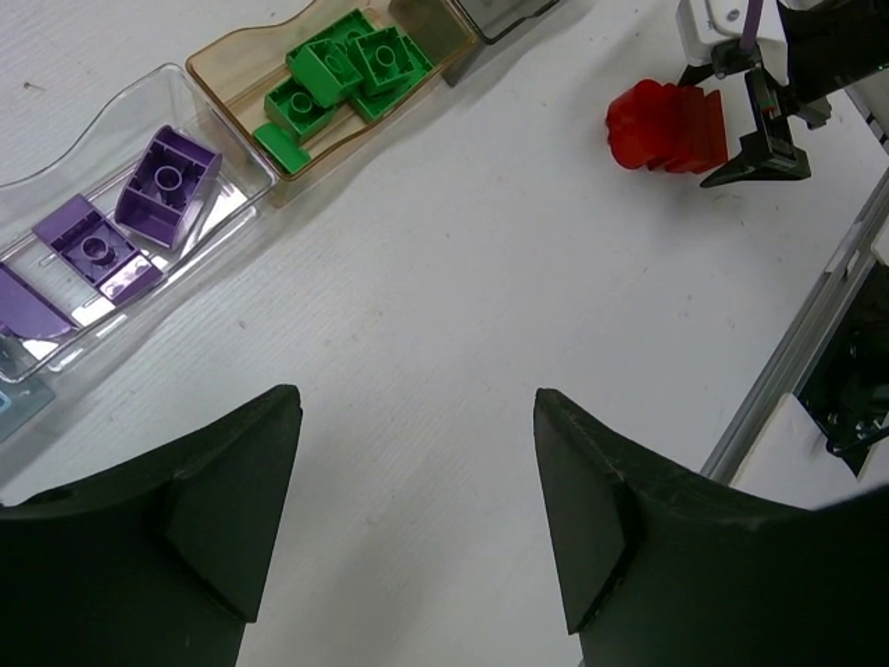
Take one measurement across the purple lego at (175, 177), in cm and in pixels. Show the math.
Physical size ≈ 5.9 cm
Edges: (144, 235), (195, 143)
Apparent size = √((195 - 144)² + (235 - 143)²) = 105 px
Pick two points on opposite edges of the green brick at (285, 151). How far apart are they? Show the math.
Physical size ≈ 3.1 cm
Edges: (261, 127), (301, 167)
Apparent size = √((301 - 261)² + (167 - 127)²) = 57 px
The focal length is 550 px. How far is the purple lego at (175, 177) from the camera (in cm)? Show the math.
Depth = focal length × physical size / apparent size = 550 × 5.9 / 105 = 30.9 cm
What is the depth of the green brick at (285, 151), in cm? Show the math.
Depth = focal length × physical size / apparent size = 550 × 3.1 / 57 = 29.9 cm
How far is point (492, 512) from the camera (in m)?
0.393
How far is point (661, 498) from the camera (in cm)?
7.4
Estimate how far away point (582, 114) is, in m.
0.448
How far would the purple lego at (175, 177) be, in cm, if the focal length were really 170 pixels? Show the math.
Depth = focal length × physical size / apparent size = 170 × 5.9 / 105 = 9.6 cm
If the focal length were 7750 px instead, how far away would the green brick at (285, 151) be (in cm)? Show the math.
Depth = focal length × physical size / apparent size = 7750 × 3.1 / 57 = 421.5 cm
